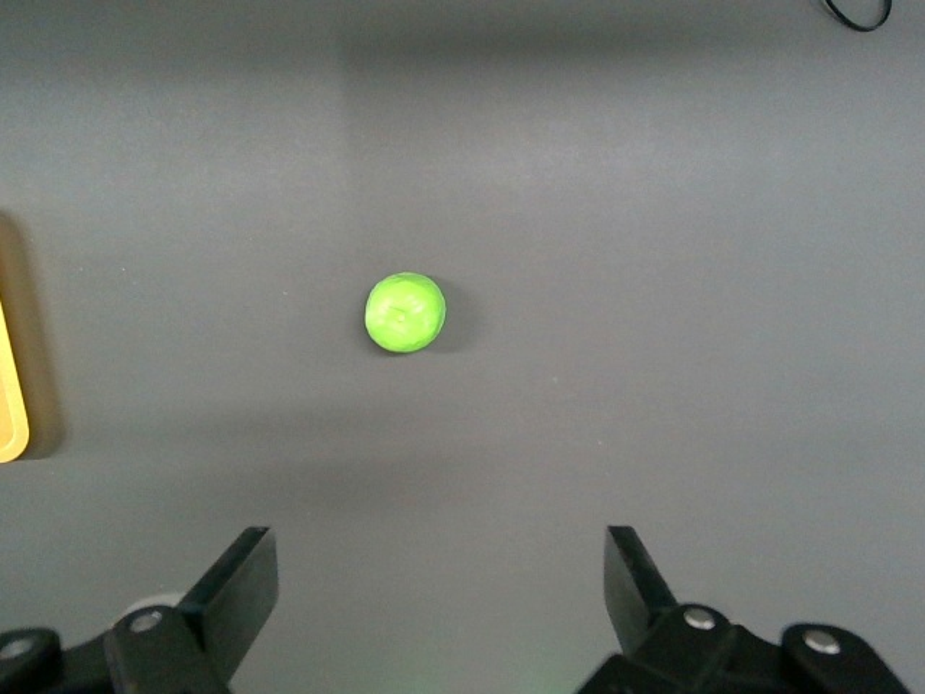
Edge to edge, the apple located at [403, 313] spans 75 millimeters.
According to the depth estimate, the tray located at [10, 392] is 564 millimeters from the camera.
